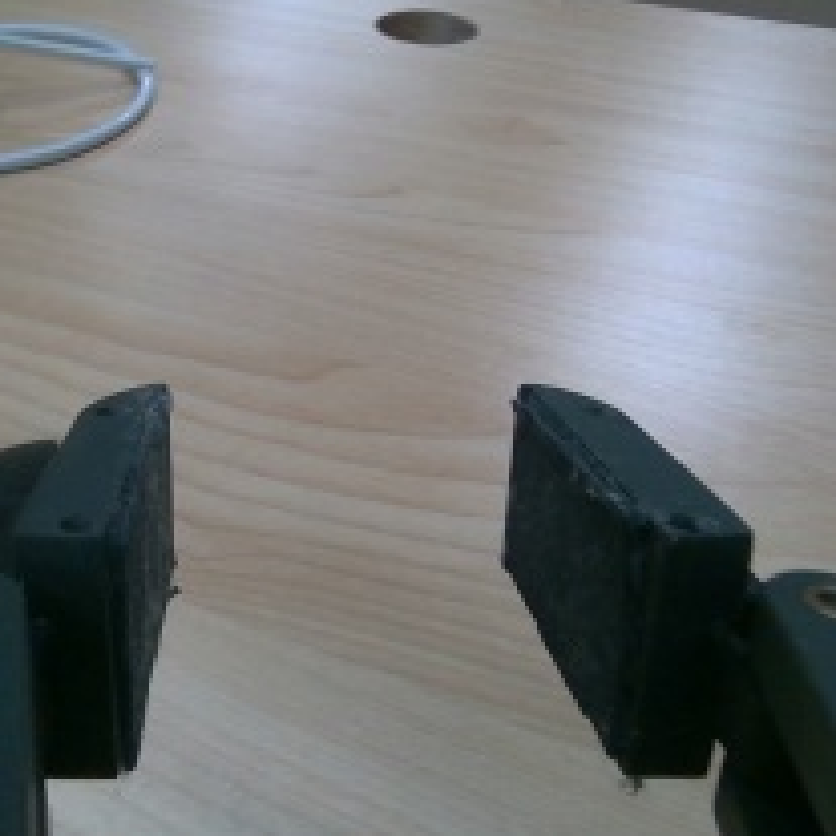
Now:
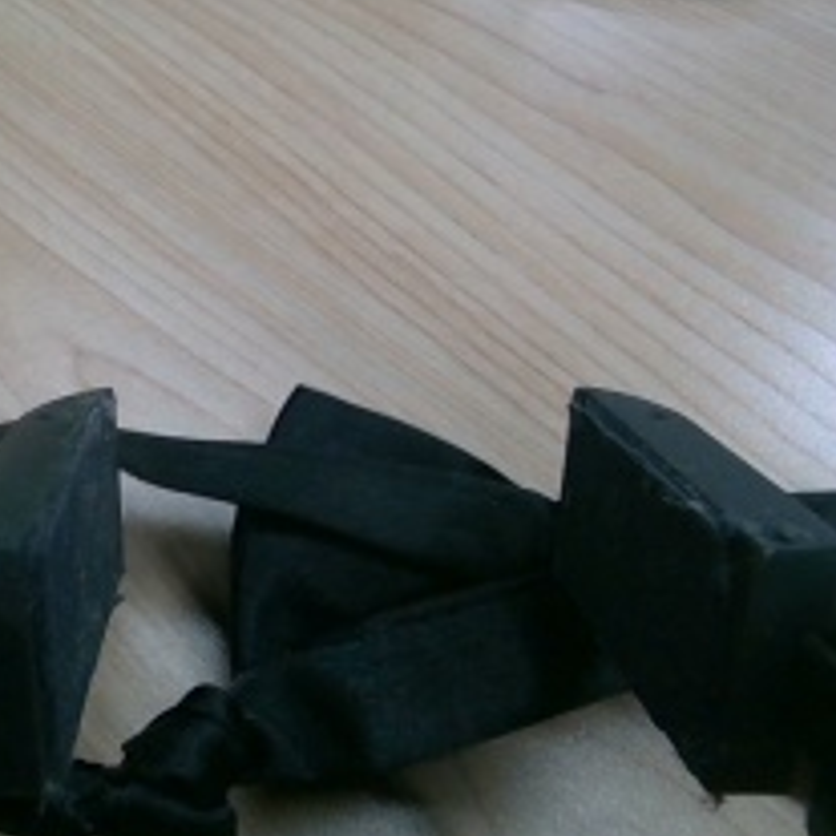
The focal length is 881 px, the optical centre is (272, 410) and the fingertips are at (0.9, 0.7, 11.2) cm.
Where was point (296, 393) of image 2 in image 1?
out of view
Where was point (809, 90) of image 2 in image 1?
[96, 212]
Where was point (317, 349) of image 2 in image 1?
out of view
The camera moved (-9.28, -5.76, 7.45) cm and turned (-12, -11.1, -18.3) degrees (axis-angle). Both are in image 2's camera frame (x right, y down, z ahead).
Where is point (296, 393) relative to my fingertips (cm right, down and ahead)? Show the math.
Match in image 1: out of view, so can't triangulate
Estimated depth ≈ 12.5 cm
Right of the camera = (x - centre x) * depth / focal length = (296 - 272) * 12.5 / 881 = 0.3 cm
Down from the camera = (y - centre y) * depth / focal length = (393 - 410) * 12.5 / 881 = -0.2 cm
Offset = (right, down, depth) - fingertips = (0.3, -0.2, 12.5) - (0.9, 0.7, 11.2) = (-0.6, -0.9, 1.3) cm
If I closed now, would that point be between the fingertips? maybe
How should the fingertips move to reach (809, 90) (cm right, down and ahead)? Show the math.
Match in image 1: (96, 212)
Lens distortion: small
With the camera's turn undone = (96, 212) rotated by (12, 11.1, 18.3) degrees = (366, -10)
Shift in x = 366 - 809 = -443 px
Pixels from centre = 366 - 272 = 94 px
Depth = (focal length * move right - pixels from centre * move ahead) / shift = (881 * (-9.28) - 94 * 7.45) / (-443) = (-8175.68 - 700.3) / (-443) = -8875.98 / (-443) = 20.0 cm
Right of the camera ≈ 12.3 cm
Down from the camera ≈ -7.4 cm
Offset = (right, down, depth) - fingertips = (12.3, -7.4, 20.0) - (0.9, 0.7, 11.2) = (11.4, -8.1, 8.8) cm
If I closed now, would that point be between the fingertips? no
